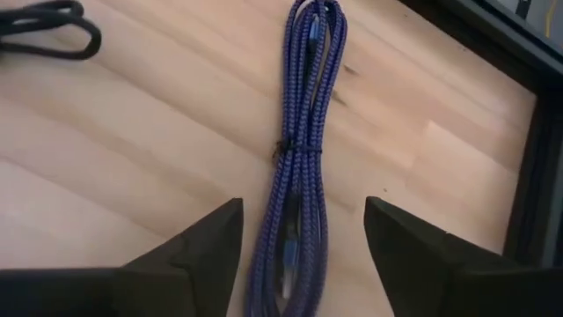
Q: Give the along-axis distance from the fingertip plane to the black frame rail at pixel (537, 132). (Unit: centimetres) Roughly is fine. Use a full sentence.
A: Ignoring sideways offset, the black frame rail at pixel (537, 132) is ahead of the fingertips along the gripper's pointing direction by 9 centimetres.
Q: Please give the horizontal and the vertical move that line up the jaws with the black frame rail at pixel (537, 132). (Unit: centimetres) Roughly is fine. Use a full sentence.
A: Pointing the fingers straight at the black frame rail at pixel (537, 132) calls for a shift of 16 centimetres to the right and 1 centimetre up.
